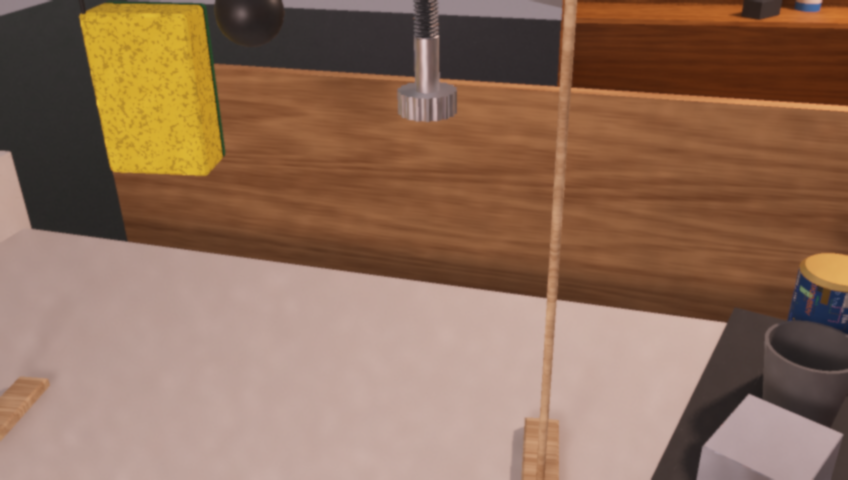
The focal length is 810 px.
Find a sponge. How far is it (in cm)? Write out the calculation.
Position in the image: (155, 86)
Edges: (96, 96), (215, 81)
Size in the image = √((215 − 96)² + (96 − 81)²) = 120 px
Physical size ≈ 7.9 cm
Depth = focal length × physical size ÷ size in the image = 810 × 7.9 ÷ 120 = 53.3 cm
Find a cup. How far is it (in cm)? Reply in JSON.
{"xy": [801, 382], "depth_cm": 66.0}
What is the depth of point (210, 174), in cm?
124.7
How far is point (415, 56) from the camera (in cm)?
50.5
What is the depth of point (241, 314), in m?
0.898
